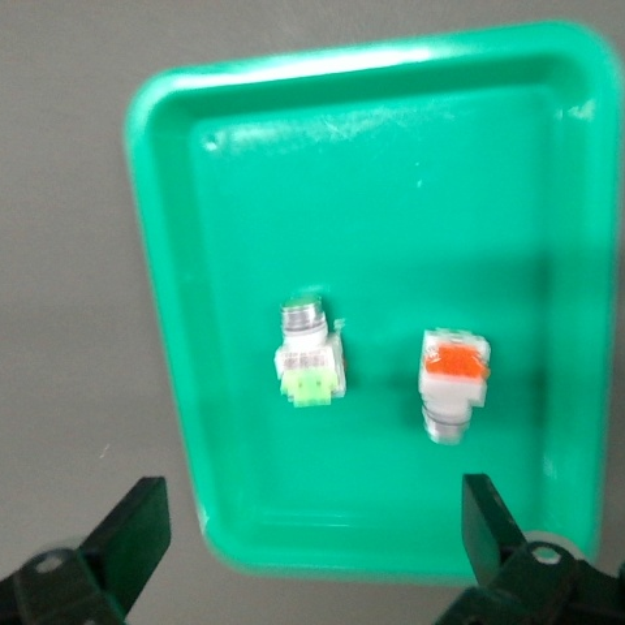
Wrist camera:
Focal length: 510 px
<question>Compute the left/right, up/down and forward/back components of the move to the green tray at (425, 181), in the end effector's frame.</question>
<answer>right by 5.5 cm, up by 13.0 cm and forward by 14.3 cm</answer>
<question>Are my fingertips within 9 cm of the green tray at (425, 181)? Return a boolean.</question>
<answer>false</answer>
